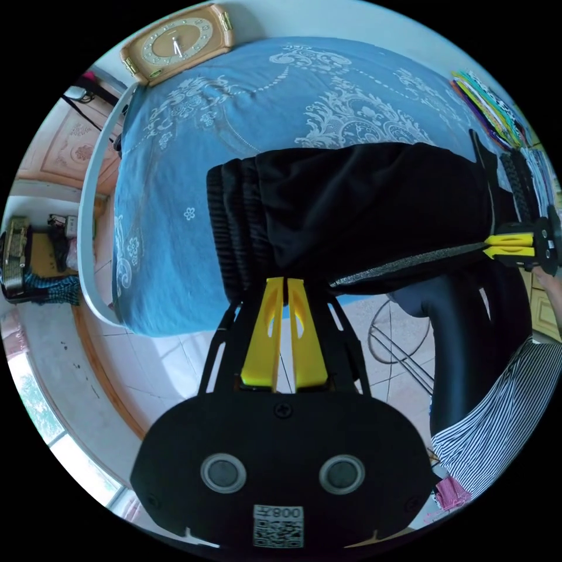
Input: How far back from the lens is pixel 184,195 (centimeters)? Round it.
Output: The camera is 32 centimeters from pixel 184,195.
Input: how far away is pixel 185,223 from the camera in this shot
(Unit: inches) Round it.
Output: The camera is 13 inches from pixel 185,223.
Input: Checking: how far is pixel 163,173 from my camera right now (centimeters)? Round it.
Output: I'd estimate 32 centimeters.
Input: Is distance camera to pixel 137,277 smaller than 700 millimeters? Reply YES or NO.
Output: YES
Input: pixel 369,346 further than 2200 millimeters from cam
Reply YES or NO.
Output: NO
